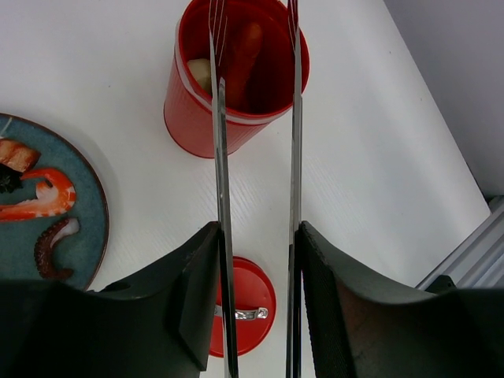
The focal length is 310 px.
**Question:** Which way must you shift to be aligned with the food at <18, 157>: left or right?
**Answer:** left

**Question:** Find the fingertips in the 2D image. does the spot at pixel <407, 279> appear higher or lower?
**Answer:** lower

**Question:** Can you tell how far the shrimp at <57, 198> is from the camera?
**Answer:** about 29.0 cm

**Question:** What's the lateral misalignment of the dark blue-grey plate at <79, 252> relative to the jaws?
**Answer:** 17.3 cm to the left

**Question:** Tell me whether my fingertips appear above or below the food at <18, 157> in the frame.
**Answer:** below

